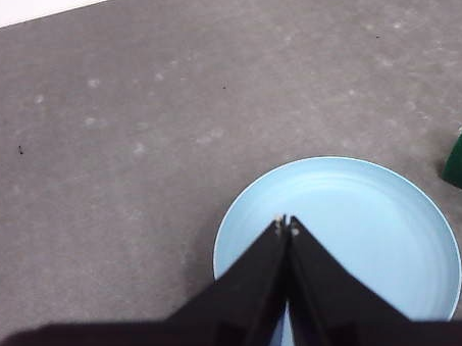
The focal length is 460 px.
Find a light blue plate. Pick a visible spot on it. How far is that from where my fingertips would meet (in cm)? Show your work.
Where the fingertips would meet: pixel (286, 232), depth: about 13.3 cm
Light blue plate: pixel (376, 224), depth: about 42.4 cm
Forward = object depth - fingertip depth = 42.4 - 13.3 = 29.1 cm
Right of the fingertips: about 8.3 cm
Down from the fingertips: about 5.1 cm
Distance = sqrt(forward^2 + right^2 + down^2) = sqrt(29.1^2 + 8.3^2 + 5.1^2) = 30.7 cm
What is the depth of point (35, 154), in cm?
50.8
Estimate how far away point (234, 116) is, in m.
0.54
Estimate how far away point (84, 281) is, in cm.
40.1
